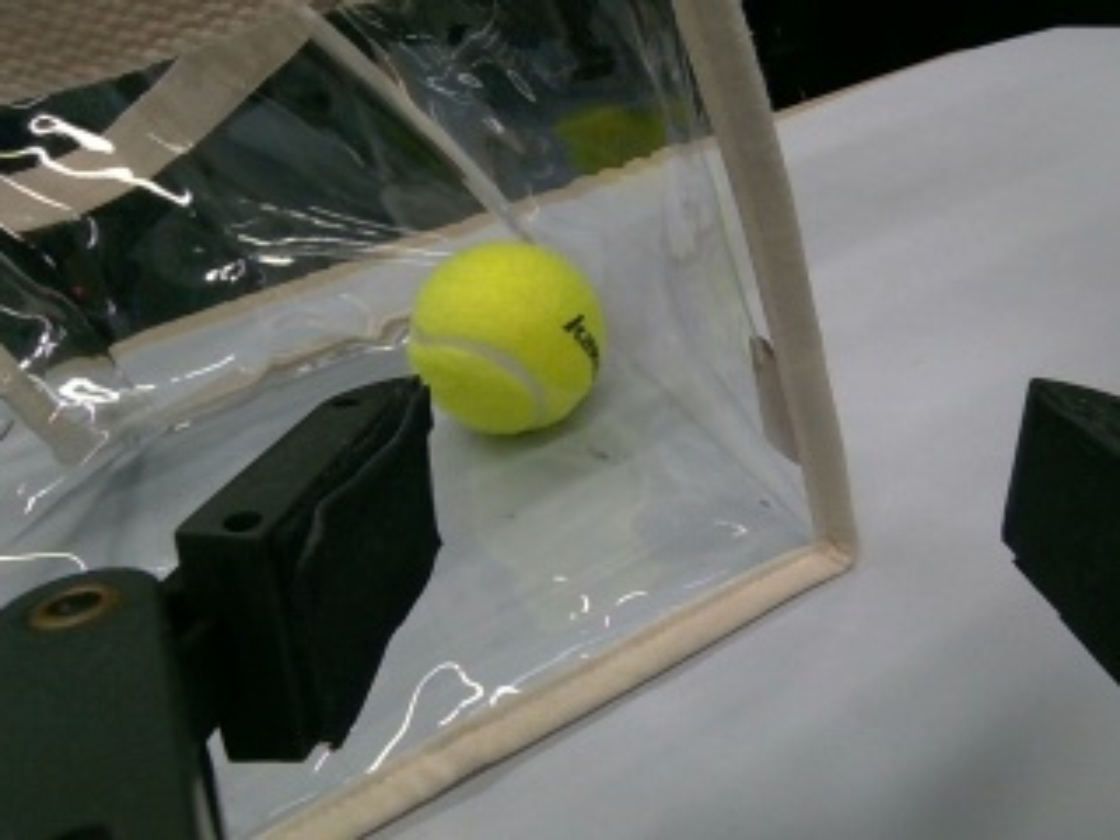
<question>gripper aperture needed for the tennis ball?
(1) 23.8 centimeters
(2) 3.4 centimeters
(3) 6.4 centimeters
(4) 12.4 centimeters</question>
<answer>(3) 6.4 centimeters</answer>
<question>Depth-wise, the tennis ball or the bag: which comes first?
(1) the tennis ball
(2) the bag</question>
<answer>(1) the tennis ball</answer>
